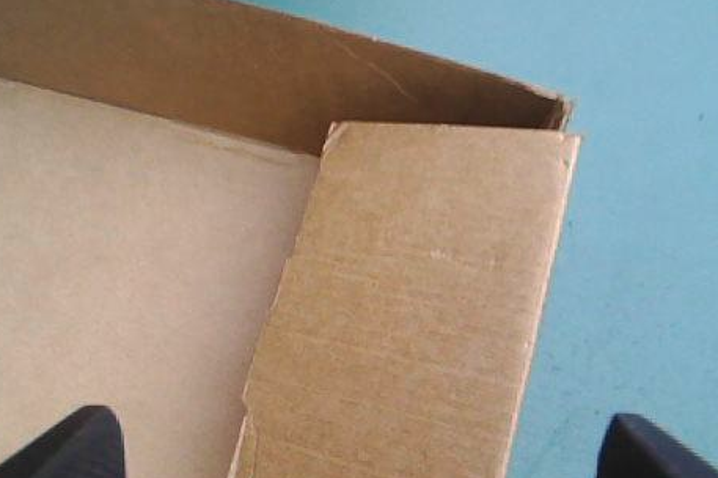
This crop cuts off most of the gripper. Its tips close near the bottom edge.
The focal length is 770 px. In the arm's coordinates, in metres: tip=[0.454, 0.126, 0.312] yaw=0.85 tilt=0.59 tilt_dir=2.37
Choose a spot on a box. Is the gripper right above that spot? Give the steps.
Box: at (98, 143)
Where the gripper would land: (341, 454)
Error right in the image ≈ -0.114 m
Error up in the image ≈ 0.138 m
Image right, in the arm's axes = (cos(yaw), sin(yaw)) = (cos(0.85), sin(0.85)) = (0.660, 0.751)
Image up, in the arm's axes = (-sin(yaw), cos(yaw)) = (-0.751, 0.660)
Move = error right * image right + error up * image up = -0.114 * (0.660, 0.751) + 0.138 * (-0.751, 0.660) = (-0.179, 0.005) m
New position = tip + move = (0.454, 0.126) + (-0.179, 0.005) = (0.275, 0.131) m
Distance to move = sqrt((-0.179)^2 + 0.005^2) = 0.179 m
Lined up (within 0.02 m)? 0.179 >= 0.02, so no
